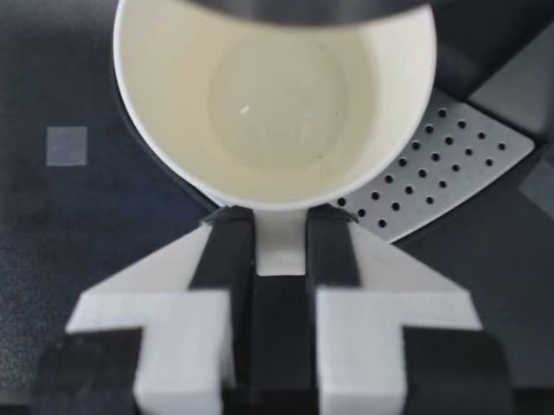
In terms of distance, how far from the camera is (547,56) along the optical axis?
175mm

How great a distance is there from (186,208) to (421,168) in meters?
0.11

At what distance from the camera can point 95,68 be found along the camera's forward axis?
0.26 meters

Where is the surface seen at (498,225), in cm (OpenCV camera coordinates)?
(10.4, 0.5, 25.7)

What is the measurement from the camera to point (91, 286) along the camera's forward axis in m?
0.26

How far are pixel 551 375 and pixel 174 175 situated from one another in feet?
0.64

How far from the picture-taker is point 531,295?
0.25 metres

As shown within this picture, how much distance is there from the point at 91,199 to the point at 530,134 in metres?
0.20

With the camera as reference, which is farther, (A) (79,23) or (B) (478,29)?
(A) (79,23)

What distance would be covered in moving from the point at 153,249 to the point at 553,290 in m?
0.19

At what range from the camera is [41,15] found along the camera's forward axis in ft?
0.87

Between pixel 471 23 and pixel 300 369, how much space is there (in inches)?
6.32

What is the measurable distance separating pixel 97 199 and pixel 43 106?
5.2 centimetres

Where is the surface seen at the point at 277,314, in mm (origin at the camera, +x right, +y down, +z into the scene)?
(1, 46, 254)

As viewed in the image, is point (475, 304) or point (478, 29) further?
point (475, 304)

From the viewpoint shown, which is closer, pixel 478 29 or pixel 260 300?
pixel 478 29

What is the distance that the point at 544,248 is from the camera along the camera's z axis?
10.04 inches

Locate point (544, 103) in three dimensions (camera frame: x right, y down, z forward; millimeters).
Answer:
(98, -41, 200)

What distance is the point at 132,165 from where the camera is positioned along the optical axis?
0.852 feet

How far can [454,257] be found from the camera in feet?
0.84

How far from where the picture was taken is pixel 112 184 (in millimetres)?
259
